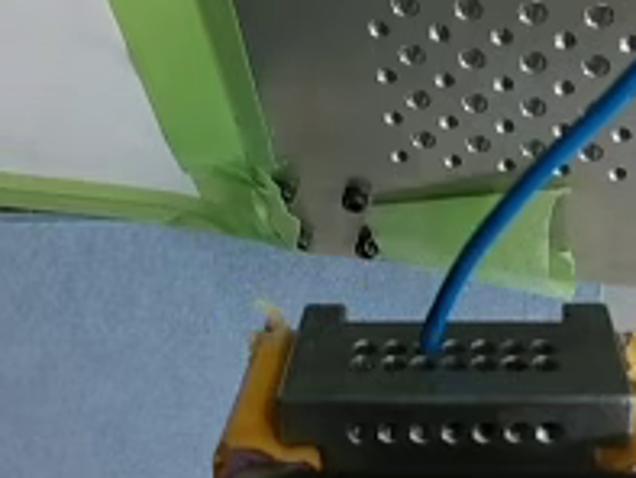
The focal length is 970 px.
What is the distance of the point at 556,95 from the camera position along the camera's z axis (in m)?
0.327

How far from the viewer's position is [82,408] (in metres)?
0.570

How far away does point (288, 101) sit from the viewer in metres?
0.367

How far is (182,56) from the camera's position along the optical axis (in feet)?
1.186

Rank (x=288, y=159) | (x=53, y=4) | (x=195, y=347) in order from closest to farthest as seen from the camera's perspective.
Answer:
(x=53, y=4), (x=288, y=159), (x=195, y=347)

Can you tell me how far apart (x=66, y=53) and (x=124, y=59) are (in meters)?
0.023

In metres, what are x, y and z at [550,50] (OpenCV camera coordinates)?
(0.076, -0.062, 0.313)

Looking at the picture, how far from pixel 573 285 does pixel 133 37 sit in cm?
20.3

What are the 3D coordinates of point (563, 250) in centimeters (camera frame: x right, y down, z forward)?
(10.1, 0.5, 39.4)

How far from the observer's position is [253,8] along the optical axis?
0.334 meters

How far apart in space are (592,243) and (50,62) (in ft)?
0.732

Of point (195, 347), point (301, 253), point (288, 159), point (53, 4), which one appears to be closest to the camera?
point (53, 4)

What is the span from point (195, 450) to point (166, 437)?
2.0cm

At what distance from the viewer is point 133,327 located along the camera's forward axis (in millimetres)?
526

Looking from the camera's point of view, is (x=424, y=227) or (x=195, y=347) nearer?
(x=424, y=227)

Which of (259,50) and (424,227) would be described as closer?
(259,50)

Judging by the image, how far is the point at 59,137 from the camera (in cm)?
42.2

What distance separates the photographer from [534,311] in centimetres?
44.2

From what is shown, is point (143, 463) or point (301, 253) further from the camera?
point (143, 463)

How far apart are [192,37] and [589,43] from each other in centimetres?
14.0

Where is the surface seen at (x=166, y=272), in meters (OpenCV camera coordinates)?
(-0.075, 0.017, 0.496)

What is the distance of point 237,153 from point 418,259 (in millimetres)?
87

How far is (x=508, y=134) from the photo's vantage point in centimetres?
34.8
